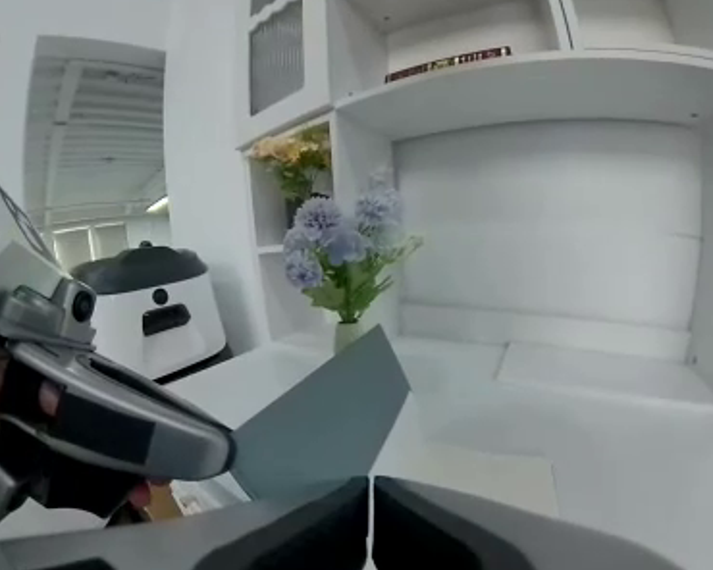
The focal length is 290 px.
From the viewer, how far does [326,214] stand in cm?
35.7

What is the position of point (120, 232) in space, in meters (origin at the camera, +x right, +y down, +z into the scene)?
(-4.006, -1.040, 4.307)

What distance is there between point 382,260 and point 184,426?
0.32 meters

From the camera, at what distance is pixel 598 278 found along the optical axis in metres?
0.51

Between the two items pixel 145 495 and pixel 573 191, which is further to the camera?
pixel 573 191

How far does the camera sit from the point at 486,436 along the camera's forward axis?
1.039 ft

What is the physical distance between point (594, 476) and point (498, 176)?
602 millimetres

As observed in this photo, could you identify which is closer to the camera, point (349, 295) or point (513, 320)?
point (349, 295)

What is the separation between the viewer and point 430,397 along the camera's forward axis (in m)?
0.43

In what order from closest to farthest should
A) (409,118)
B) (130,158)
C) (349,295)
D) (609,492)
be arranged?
(609,492) → (349,295) → (409,118) → (130,158)

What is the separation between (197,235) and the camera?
1.35 m

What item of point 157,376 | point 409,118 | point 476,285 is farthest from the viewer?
point 157,376

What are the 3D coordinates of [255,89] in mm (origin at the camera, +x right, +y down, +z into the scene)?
(-241, -475, 640)

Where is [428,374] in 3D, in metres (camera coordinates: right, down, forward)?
(0.135, 0.166, 0.515)

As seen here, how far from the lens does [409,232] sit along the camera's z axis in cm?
74.8

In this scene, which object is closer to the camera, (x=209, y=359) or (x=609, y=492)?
(x=609, y=492)

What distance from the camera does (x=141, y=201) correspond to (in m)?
4.39

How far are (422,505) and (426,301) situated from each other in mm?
694

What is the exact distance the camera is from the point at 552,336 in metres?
0.56

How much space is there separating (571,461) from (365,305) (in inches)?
13.35

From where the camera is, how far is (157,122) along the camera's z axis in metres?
2.69

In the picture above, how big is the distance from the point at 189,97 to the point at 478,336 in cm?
167.0

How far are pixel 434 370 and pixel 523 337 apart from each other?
0.815 feet
